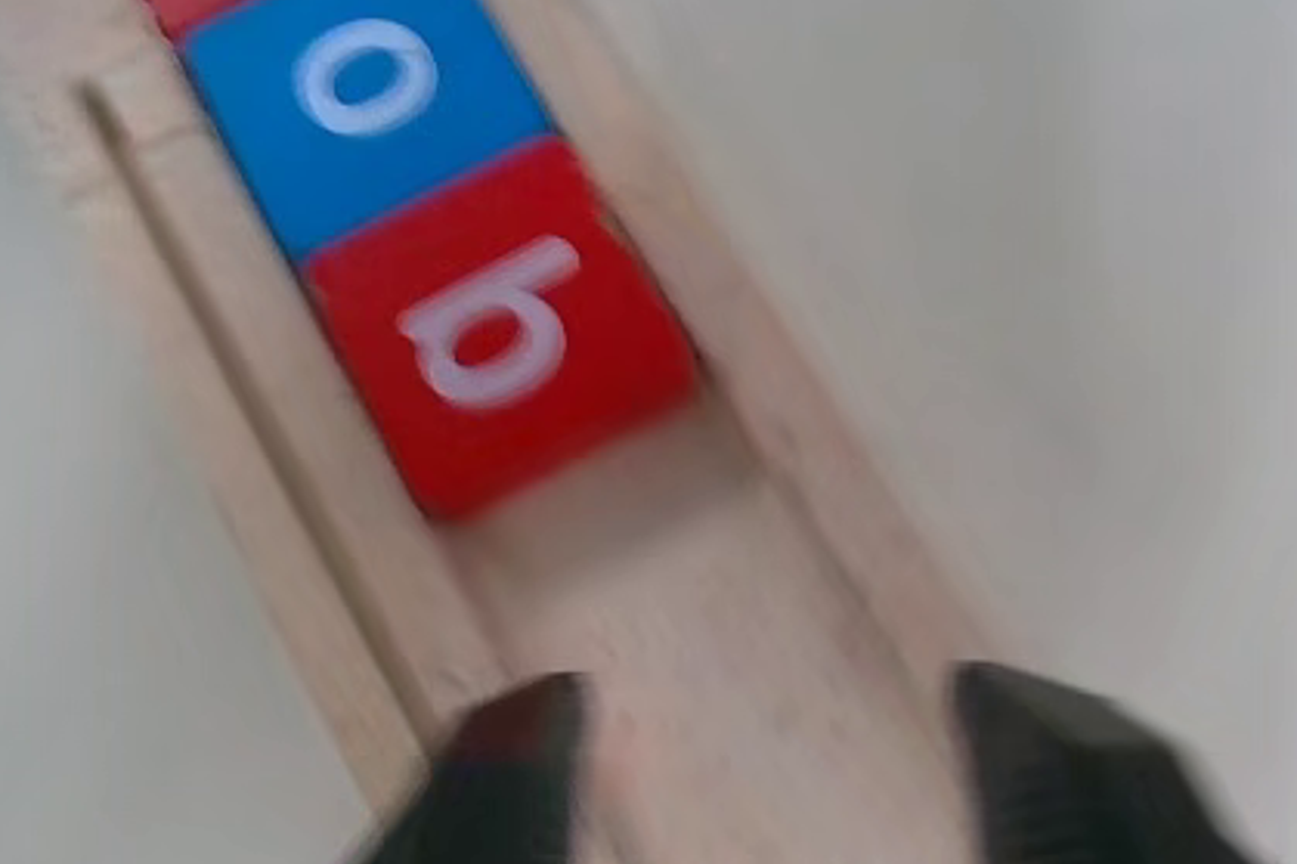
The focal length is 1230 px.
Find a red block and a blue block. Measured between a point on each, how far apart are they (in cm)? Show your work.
Red block: pixel (506, 336), depth ≈ 12.7 cm
Blue block: pixel (363, 82), depth ≈ 13.4 cm
Difference across the image ≈ 3.4 cm
Depth difference = 13.4 - 12.7 = 0.7 cm
Distance = √(difference across the image² + depth difference²) = √(3.4² + 0.7²) = 3.5 cm
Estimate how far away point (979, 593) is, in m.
0.13
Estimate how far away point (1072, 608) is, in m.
0.13
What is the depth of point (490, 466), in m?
0.12
